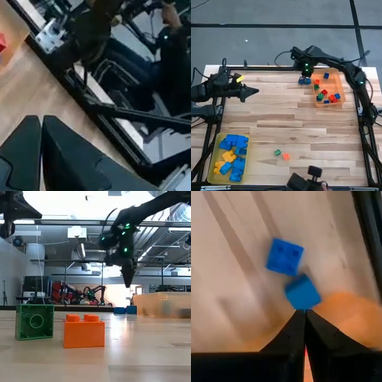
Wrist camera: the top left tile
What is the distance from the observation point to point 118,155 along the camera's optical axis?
31.28 inches

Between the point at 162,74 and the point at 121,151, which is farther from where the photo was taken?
the point at 162,74

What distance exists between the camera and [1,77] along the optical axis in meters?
0.56

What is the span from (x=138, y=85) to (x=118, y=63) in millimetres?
197

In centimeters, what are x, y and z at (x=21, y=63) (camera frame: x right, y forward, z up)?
(-15.6, 65.2, 6.9)

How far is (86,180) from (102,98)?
31.79 inches

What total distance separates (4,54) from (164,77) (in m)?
1.62

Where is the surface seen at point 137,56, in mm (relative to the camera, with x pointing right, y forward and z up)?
(248, 2067, 246)

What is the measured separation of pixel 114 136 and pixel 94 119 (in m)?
0.06

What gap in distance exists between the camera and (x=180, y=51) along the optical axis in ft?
6.59

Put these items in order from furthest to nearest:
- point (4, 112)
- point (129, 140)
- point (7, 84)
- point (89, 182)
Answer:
point (129, 140)
point (7, 84)
point (4, 112)
point (89, 182)

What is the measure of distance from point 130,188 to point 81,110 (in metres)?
0.70

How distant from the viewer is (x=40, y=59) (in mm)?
731

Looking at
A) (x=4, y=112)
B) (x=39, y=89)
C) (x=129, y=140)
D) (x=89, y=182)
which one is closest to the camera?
(x=89, y=182)

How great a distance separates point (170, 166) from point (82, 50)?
345 millimetres

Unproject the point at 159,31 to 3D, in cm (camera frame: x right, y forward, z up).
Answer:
(37.3, 203.4, 39.2)

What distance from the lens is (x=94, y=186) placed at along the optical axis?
0.06m

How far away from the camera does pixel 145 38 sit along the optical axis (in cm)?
200.2

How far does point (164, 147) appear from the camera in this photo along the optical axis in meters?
3.62

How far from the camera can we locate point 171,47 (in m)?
2.03

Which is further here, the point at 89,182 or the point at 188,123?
the point at 188,123

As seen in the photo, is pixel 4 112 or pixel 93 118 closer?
pixel 4 112

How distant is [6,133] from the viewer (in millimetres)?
495
